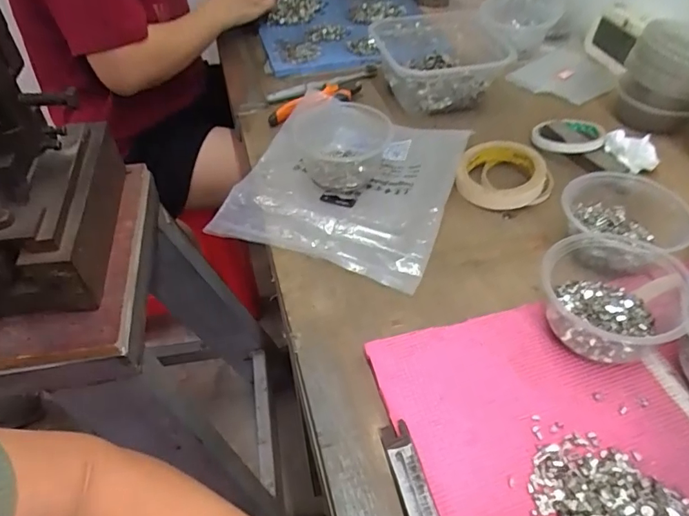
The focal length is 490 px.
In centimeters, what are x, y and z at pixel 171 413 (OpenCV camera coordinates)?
(-21.3, 19.2, 61.0)

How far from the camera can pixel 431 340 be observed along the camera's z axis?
1.405 ft

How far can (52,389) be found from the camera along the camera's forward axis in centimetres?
52.0

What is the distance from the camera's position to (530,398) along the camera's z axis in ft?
1.29

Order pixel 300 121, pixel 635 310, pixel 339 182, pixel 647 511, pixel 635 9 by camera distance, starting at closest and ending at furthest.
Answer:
pixel 647 511
pixel 635 310
pixel 339 182
pixel 300 121
pixel 635 9

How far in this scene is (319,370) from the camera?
429 millimetres

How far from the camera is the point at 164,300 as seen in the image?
34.33 inches

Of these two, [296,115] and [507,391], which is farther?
[296,115]

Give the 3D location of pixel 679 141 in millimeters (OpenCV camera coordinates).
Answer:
(438, -152, 647)

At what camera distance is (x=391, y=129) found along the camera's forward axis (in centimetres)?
63.3

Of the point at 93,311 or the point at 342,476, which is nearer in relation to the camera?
the point at 342,476

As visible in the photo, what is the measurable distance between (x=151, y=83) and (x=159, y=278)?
316mm

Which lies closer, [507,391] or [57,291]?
[507,391]

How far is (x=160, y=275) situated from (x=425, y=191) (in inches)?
18.79

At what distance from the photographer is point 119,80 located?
2.524ft

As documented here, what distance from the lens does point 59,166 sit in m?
0.52

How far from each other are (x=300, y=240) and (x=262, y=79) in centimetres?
35.9

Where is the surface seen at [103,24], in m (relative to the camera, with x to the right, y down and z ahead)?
(-0.345, -0.334, 0.709)

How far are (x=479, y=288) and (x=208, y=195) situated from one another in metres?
0.71

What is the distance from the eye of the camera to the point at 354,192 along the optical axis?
57.3 cm

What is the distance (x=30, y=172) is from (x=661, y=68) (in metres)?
0.74

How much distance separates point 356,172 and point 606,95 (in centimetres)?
40.2

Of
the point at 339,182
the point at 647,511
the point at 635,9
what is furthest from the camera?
the point at 635,9
